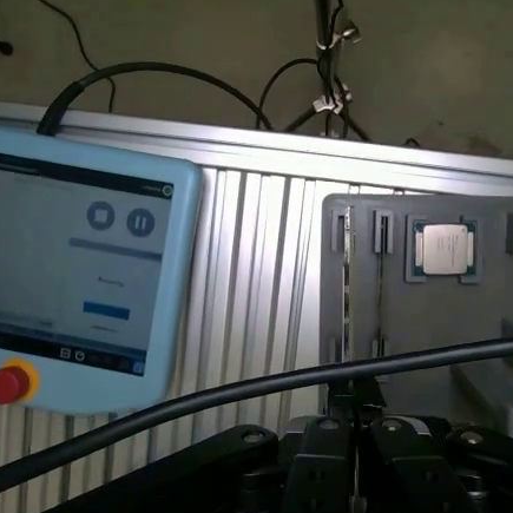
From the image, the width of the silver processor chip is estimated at 5 cm.
